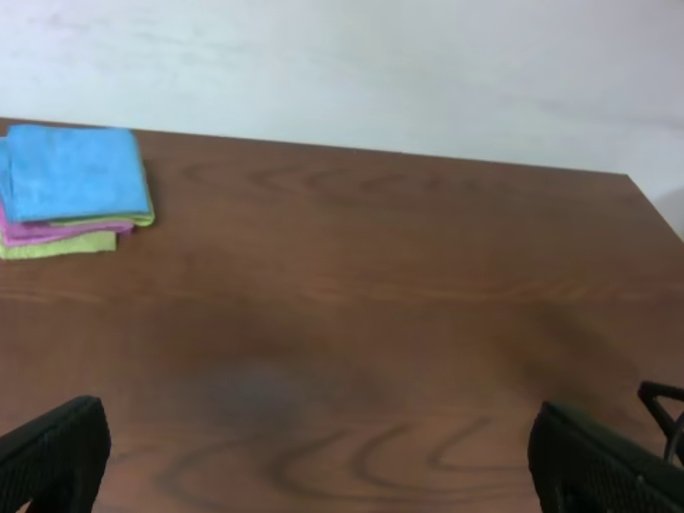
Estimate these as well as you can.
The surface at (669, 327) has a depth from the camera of 81 cm.
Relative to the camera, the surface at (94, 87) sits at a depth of 73 cm.
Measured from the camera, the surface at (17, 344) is 50 cm away.
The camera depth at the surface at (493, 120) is 94 cm.
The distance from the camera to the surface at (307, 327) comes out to 62 cm.
